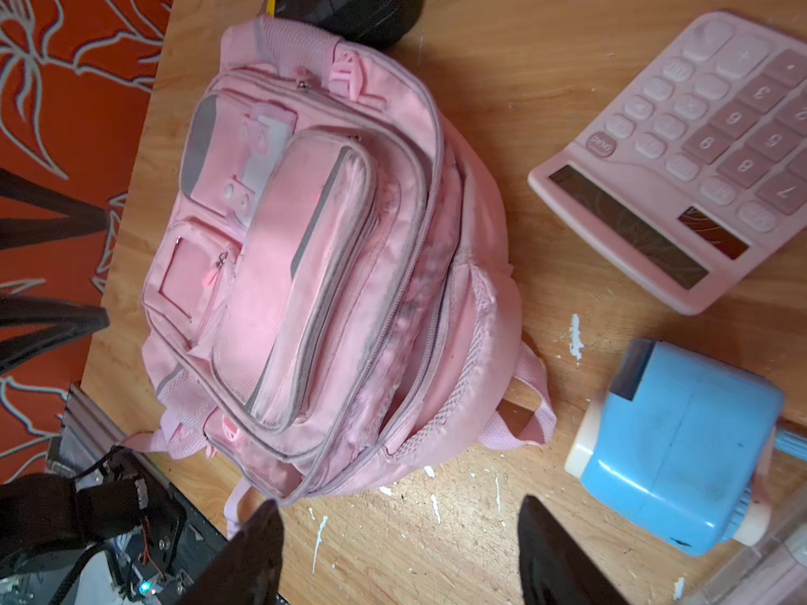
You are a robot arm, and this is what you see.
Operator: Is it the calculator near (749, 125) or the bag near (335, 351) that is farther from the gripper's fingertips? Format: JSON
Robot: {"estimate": "calculator"}
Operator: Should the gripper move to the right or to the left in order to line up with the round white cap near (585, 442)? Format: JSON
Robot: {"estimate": "right"}
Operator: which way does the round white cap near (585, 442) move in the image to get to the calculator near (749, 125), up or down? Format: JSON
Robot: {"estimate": "up"}
